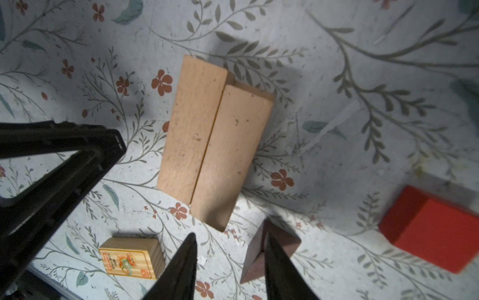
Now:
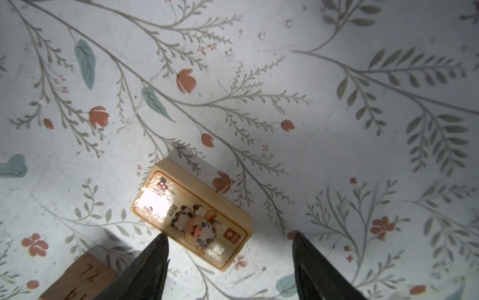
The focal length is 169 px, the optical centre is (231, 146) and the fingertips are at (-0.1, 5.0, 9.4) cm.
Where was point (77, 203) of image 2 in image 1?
[187, 15]
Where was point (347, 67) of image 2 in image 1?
out of view
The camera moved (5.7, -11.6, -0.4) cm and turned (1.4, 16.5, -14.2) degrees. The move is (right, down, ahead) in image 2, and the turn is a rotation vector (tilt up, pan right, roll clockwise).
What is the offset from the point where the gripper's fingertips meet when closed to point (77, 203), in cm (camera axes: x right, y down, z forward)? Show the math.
Same point in image 1: (187, 15)
Lens distortion: small
Without the rotation = (187, 15) rotated by (-1.4, -16.5, 14.2) degrees = (169, -4)
Parallax in y = -4 - 203 = -207 px
Pixels from centre = -4 - 146 = -150 px
Depth = (focal length × move down - pixels from centre × move ahead) / parallax = (169 × (-11.6) - (-150) × (-0.4)) / (-207) = (-1960.4 - 60) / (-207) = -2020.4 / (-207) = 9.8 cm
Right of the camera ≈ -8.9 cm
Down from the camera ≈ 3.1 cm
From the fingertips = (right, down, depth) - fingertips = (-8.9, 3.1, 9.8) - (-0.1, 5.0, 9.4) = (-8.8, -1.9, 0.4) cm
Between the fingers? no
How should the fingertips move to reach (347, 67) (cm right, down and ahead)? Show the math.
Same point in image 1: out of view, so can't triangulate
Depth ≈ 8.5 cm
Right of the camera ≈ 5.9 cm
Down from the camera ≈ -3.7 cm
From the fingertips = (right, down, depth) - fingertips = (5.9, -3.7, 8.5) - (-0.1, 5.0, 9.4) = (6.0, -8.7, -0.9) cm
Between the fingers? no
